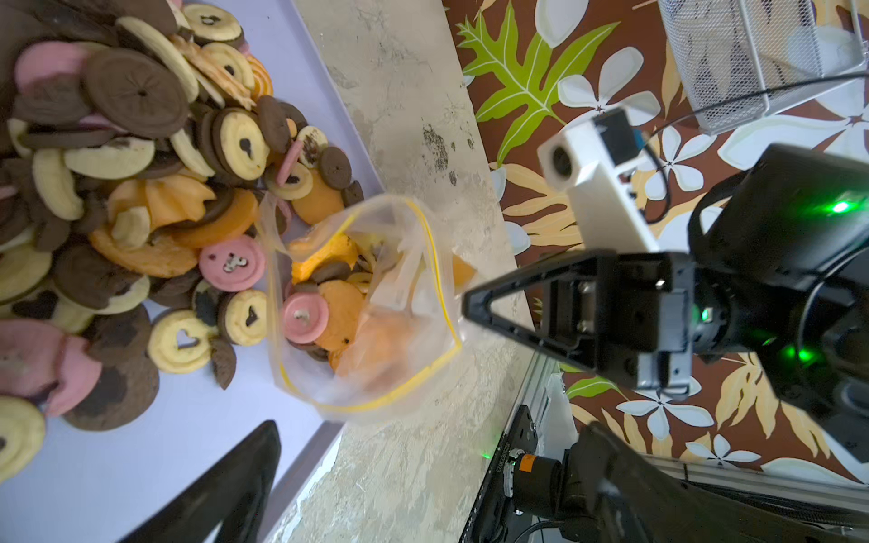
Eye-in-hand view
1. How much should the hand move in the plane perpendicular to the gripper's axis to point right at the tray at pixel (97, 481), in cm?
14.2 cm to the left / 4.6 cm down.
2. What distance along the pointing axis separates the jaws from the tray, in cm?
Roughly 1.5 cm.
